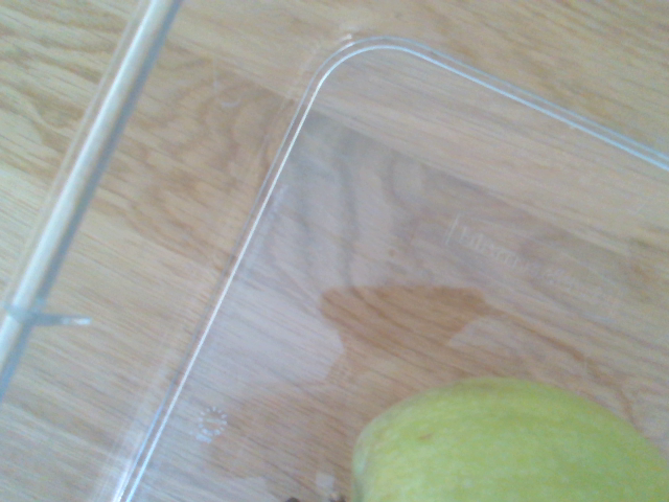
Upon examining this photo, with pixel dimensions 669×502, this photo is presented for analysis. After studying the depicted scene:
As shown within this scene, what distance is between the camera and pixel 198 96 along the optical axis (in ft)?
0.634

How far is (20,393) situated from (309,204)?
0.338 feet

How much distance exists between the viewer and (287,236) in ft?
0.635

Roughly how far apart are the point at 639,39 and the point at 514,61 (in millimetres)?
38

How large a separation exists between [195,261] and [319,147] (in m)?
0.051

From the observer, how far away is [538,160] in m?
0.195

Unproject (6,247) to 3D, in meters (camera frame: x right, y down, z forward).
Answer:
(-0.099, 0.001, 0.192)

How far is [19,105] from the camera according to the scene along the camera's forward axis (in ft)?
0.625

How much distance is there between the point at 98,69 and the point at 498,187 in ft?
0.412

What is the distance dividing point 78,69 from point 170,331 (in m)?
0.083

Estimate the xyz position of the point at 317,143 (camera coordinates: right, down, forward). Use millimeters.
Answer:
(-6, -31, 194)

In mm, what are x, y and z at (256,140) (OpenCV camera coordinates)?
(-24, -32, 193)

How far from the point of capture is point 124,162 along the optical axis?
0.632 feet

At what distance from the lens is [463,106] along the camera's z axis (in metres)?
0.194

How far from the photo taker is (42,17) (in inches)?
7.48

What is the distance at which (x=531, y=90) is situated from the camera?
0.633 ft

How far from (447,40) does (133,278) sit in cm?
11.9

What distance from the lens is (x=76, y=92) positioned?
19.1cm
